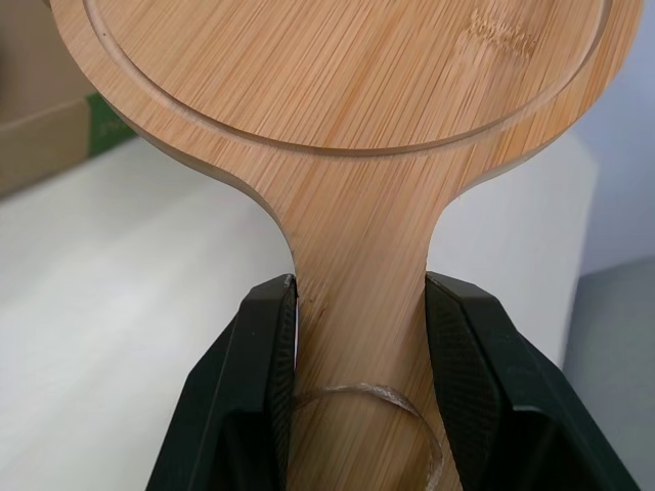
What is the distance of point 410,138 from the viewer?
0.365 ft

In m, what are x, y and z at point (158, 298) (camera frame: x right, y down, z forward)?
(-0.092, 0.027, 0.215)

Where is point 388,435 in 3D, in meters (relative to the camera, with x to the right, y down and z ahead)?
(0.013, 0.041, 0.089)

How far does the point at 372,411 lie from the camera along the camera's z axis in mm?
89

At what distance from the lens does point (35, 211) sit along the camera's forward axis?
0.206 metres

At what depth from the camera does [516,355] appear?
6.4 centimetres

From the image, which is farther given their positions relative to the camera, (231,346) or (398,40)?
(398,40)

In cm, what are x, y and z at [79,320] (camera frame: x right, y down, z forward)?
(-12.4, 3.6, 19.8)

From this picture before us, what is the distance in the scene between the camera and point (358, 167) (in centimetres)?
10.9

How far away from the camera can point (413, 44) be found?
0.121 m

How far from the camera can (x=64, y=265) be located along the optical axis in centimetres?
20.4

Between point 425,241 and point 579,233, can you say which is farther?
point 579,233

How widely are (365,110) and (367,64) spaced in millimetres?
16

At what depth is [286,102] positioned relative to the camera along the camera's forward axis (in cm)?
11.3

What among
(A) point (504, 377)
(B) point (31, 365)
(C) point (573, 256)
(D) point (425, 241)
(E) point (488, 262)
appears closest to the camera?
(A) point (504, 377)

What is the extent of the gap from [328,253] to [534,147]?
0.067m

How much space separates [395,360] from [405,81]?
3.13 inches

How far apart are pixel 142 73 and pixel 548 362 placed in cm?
12.3

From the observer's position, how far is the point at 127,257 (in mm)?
218

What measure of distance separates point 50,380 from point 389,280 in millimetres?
178

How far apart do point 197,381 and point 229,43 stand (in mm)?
98

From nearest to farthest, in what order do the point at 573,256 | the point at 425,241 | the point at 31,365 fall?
the point at 425,241
the point at 31,365
the point at 573,256
